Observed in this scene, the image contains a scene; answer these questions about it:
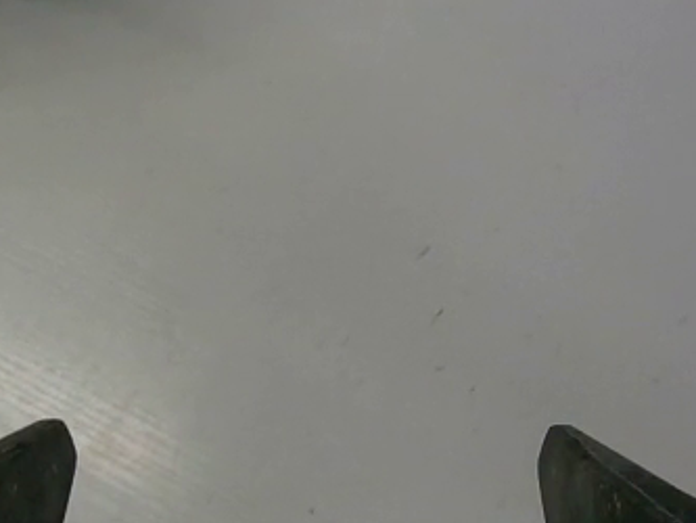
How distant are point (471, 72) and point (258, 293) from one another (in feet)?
0.61

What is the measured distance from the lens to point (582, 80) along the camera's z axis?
0.50 meters

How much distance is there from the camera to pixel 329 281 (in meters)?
0.44

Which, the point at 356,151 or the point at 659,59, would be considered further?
the point at 659,59

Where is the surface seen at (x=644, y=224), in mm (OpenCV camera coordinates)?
(167, -20, 469)

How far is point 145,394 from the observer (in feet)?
1.34

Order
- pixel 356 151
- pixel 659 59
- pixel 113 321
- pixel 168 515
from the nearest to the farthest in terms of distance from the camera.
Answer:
pixel 168 515, pixel 113 321, pixel 356 151, pixel 659 59

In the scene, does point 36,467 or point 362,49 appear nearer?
point 36,467

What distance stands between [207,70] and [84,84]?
0.229ft

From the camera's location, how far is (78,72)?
18.59 inches

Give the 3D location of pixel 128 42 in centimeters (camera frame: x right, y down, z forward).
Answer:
(-12.7, -12.5, 48.2)

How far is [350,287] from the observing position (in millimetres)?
439

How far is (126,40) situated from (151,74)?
0.087ft

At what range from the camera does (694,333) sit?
447mm

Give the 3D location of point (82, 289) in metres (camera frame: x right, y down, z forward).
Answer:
(-0.139, 0.015, 0.426)

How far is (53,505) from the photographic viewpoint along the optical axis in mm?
139

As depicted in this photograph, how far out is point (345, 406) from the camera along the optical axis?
41.5cm

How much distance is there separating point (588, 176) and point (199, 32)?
239 mm

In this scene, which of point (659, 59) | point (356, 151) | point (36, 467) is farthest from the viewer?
point (659, 59)

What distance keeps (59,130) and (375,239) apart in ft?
0.60

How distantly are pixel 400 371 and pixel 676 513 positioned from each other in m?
0.33

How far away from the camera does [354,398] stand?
16.43 inches

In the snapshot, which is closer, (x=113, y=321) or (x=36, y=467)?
(x=36, y=467)
